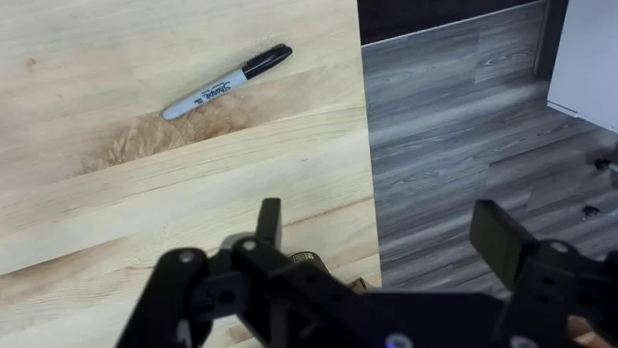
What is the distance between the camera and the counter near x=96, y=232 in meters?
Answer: about 0.387 m
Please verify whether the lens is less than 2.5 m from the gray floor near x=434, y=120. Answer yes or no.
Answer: yes
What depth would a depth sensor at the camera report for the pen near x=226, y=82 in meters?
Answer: about 0.333 m
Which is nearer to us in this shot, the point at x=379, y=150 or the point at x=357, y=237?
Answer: the point at x=357, y=237
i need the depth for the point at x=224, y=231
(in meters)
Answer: about 0.435 m
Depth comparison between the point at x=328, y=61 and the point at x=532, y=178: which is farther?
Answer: the point at x=532, y=178
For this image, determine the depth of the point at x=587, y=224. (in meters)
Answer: about 2.337 m
